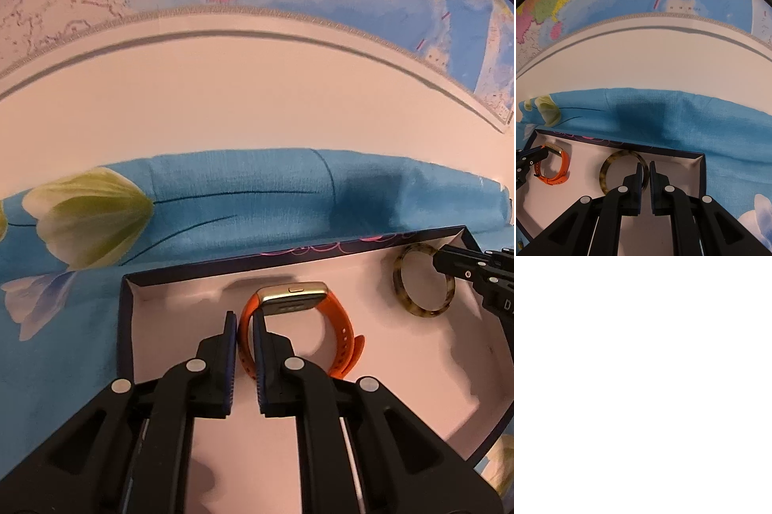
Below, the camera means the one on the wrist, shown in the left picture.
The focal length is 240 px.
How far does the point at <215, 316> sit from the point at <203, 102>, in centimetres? Somewhere around 14.3cm.
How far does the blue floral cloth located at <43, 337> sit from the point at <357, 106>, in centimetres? Somewhere around 29.9cm.
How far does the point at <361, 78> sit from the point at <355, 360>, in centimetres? Somewhere around 20.1cm.
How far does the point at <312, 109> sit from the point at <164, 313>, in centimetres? Somewhere around 18.1cm.
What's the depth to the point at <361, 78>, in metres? The camera is 0.141m from the point at <361, 78>.
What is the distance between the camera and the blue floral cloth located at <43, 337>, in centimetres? Looks like 11.3cm.
